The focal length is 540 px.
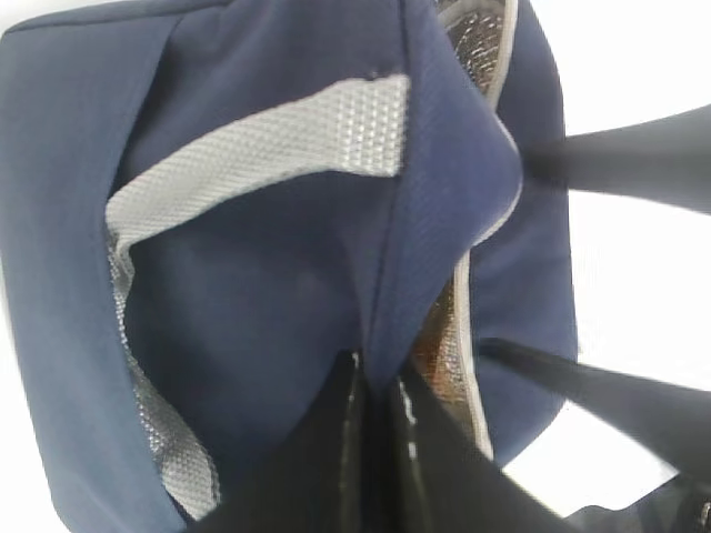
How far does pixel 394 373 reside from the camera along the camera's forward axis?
0.103m

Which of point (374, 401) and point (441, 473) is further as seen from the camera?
point (374, 401)

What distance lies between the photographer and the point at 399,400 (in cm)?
9.4

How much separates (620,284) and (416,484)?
0.471 m

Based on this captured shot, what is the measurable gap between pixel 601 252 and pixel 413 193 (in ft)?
1.386

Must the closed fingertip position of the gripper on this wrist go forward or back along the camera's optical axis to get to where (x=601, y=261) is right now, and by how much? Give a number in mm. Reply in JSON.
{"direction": "forward", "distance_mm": 353}

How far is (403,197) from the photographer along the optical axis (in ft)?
0.325

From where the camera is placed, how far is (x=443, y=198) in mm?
104

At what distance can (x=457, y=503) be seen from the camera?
66 millimetres

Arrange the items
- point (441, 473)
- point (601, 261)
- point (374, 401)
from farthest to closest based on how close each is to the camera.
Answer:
1. point (601, 261)
2. point (374, 401)
3. point (441, 473)

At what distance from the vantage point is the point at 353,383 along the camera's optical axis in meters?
0.100

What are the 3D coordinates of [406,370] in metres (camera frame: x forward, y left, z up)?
(0.105, -0.010, -0.023)

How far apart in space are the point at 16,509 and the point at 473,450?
12.79 inches

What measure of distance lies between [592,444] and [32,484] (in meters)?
0.453

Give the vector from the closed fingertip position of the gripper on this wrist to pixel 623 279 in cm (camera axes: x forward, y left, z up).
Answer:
(36.5, -23.3, 0.8)

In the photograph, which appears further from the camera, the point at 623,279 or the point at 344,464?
the point at 623,279

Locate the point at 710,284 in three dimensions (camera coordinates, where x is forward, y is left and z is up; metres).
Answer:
(0.543, -0.349, -0.036)

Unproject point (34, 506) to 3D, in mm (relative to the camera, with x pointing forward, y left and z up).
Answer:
(308, 180, -145)

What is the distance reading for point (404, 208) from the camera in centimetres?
9.9

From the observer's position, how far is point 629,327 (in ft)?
1.626

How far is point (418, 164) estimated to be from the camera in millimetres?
99

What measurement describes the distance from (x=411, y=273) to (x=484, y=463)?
3.6 cm

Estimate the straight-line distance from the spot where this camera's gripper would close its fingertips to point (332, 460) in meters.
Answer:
0.044

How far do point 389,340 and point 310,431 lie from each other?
24mm

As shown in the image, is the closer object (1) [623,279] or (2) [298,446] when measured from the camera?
(2) [298,446]

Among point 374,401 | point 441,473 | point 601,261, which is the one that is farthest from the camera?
point 601,261
